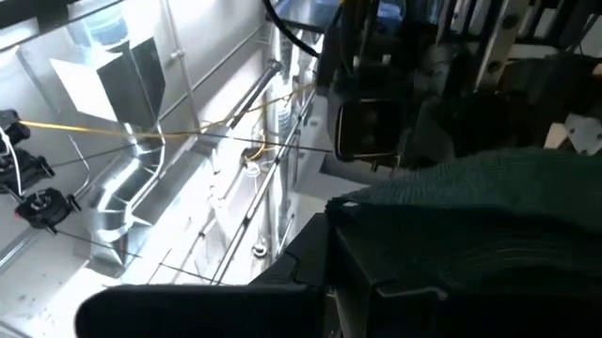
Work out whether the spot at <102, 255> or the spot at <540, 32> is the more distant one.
the spot at <102, 255>
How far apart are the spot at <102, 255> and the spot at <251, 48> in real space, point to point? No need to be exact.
approx. 3.4 meters
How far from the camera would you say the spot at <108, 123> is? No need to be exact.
approx. 2.3 meters
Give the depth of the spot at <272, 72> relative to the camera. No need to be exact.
approx. 5.0 meters
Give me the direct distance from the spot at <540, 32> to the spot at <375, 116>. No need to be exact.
approx. 0.1 meters
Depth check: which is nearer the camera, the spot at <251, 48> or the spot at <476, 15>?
the spot at <476, 15>
